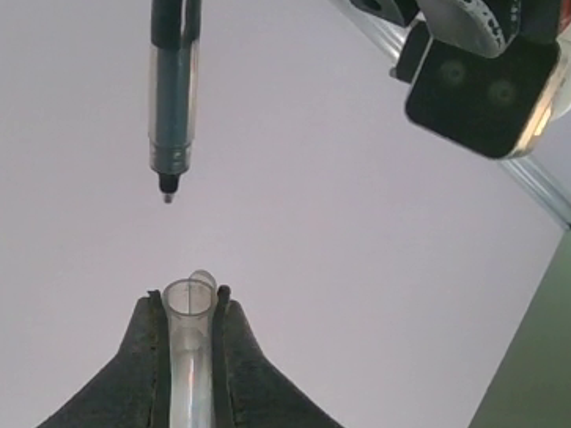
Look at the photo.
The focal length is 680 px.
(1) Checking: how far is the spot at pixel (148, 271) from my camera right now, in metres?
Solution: 0.793
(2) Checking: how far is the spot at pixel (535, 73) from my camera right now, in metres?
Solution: 0.228
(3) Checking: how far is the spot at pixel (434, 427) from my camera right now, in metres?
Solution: 0.930
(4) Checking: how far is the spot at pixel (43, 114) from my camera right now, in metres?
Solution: 0.766
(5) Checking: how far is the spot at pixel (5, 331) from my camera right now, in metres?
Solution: 0.712
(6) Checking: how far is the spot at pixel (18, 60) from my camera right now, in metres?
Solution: 0.762
